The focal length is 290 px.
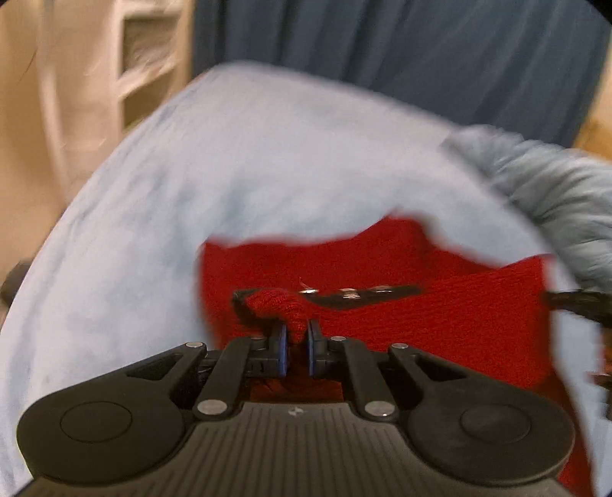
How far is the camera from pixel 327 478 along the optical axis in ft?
0.13

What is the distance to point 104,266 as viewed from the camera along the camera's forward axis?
0.22 metres

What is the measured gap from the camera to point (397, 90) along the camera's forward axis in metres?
0.96

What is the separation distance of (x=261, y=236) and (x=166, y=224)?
0.10 meters

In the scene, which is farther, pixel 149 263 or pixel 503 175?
pixel 503 175

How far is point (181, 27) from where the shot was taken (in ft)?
2.38

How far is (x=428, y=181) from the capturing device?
53.6 cm

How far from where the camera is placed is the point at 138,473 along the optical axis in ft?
0.11

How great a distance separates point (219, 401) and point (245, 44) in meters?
1.12

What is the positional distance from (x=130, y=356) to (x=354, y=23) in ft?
3.72

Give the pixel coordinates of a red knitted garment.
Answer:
(440,317)

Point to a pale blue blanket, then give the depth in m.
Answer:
(230,172), 0.374 m

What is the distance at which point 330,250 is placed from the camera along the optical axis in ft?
0.89

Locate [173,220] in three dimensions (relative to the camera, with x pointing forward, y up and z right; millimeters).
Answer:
(282, 38, -136)

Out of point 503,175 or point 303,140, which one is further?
point 503,175

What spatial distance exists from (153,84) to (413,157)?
2.781ft

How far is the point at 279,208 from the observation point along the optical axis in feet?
1.14

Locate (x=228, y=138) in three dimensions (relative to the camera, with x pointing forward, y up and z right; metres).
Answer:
(0.450, 0.201, -0.124)

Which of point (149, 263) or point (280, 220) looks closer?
point (149, 263)
